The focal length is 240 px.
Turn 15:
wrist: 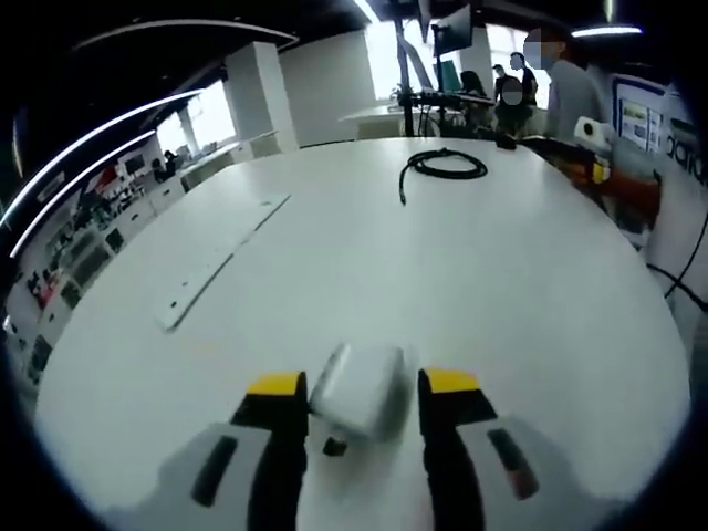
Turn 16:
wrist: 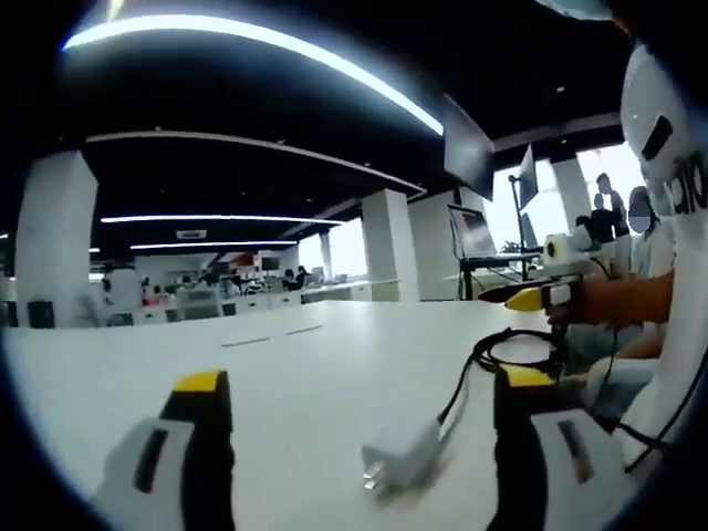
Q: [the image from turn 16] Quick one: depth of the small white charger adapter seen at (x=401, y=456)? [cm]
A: 10.1 centimeters
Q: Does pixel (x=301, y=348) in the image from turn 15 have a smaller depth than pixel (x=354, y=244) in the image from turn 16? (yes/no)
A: yes
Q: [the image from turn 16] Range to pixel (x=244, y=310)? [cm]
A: 231.7 centimeters
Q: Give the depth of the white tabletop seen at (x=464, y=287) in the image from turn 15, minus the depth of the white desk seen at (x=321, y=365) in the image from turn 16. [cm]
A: -17.9 centimeters
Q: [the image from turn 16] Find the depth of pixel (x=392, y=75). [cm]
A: 181.2 centimeters
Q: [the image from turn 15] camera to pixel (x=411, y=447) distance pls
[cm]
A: 9.4 centimeters
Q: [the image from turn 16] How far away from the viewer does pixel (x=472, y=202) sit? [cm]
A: 447.6 centimeters
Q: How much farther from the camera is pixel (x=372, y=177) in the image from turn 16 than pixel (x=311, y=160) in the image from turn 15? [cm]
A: 377.4 centimeters
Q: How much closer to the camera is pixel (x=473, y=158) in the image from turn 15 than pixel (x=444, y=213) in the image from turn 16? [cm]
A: 464.5 centimeters
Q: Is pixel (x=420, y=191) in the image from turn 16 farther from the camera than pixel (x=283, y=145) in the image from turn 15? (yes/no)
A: yes
